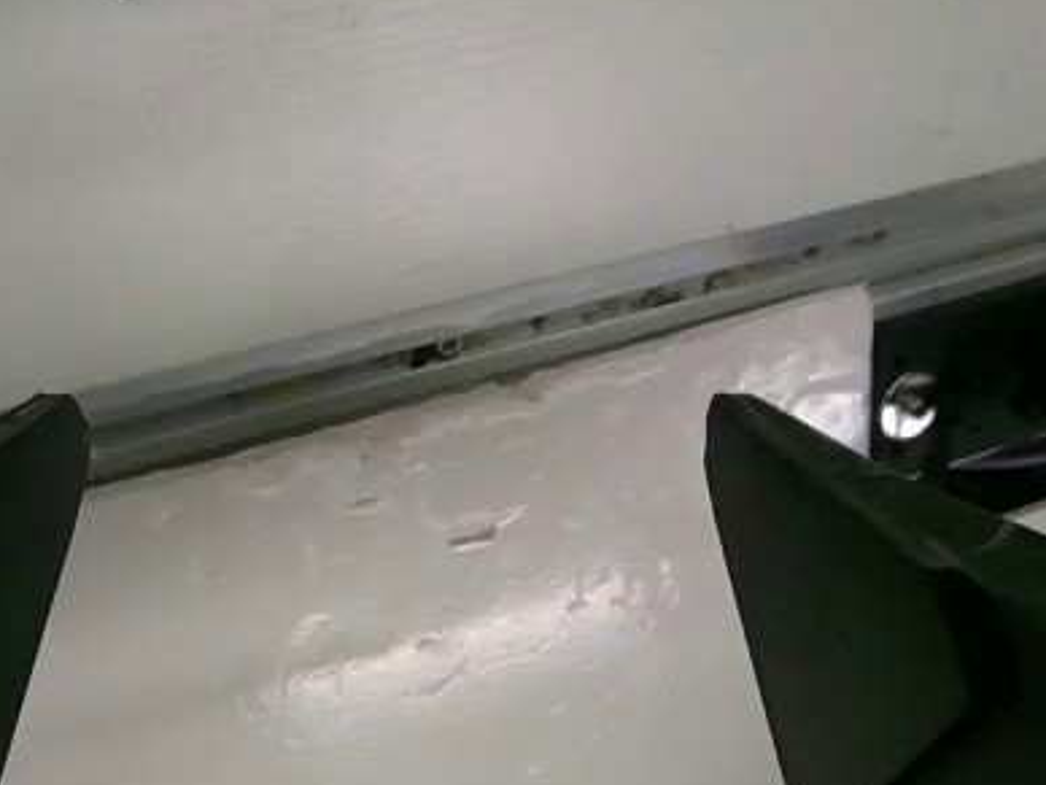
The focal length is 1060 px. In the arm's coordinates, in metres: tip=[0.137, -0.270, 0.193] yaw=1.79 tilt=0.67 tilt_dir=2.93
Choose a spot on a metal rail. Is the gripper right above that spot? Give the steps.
Metal rail: at (637, 314)
Going straight down, the gripper lands at: (214, 188)
Error right in the picture ≈ 0.147 m
Error up in the picture ≈ -0.055 m
Picture right, in the arm's axes = (cos(yaw), sin(yaw)) = (cos(1.79), sin(1.79)) = (-0.217, 0.976)
Picture up, in the arm's axes = (-sin(yaw), cos(yaw)) = (-0.976, -0.217)
Move = error right × picture right + error up × picture up = 0.147 × (-0.217, 0.976) + (-0.055) × (-0.976, -0.217) = (0.022, 0.155) m
New position = tip + move = (0.137, -0.270) + (0.022, 0.155) = (0.159, -0.115) m
Length of the move = √(0.022² + 0.155²) = 0.157 m
Lined up (within 0.02 m)? 0.157 ≥ 0.02, so no
